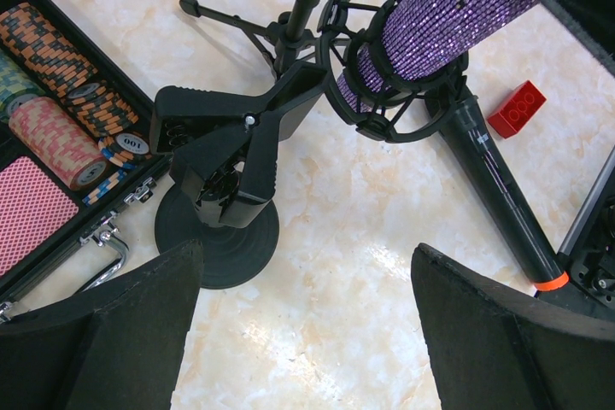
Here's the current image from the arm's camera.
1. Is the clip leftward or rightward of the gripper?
Left
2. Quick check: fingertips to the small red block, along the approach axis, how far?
26.8 centimeters
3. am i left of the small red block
Yes
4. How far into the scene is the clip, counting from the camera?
12.7 centimeters
